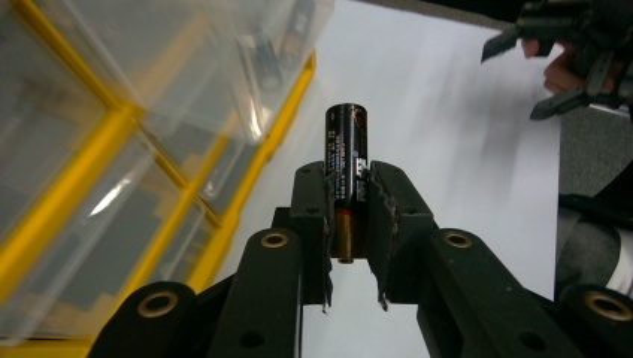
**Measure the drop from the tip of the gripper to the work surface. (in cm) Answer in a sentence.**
The drop is 24.5 cm.

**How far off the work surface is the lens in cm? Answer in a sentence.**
The camera is at 34.8 cm.

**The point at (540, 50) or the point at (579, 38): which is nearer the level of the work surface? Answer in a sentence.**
It's the point at (540, 50).

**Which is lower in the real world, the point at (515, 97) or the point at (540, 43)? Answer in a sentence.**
It's the point at (515, 97).

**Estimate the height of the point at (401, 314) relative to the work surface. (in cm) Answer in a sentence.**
It's 0.0 cm up.

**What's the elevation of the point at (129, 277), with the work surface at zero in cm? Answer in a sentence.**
It's 12.0 cm up.

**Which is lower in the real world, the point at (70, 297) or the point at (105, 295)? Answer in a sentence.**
The point at (105, 295) is lower.

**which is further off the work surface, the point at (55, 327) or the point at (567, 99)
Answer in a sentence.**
It's the point at (55, 327).

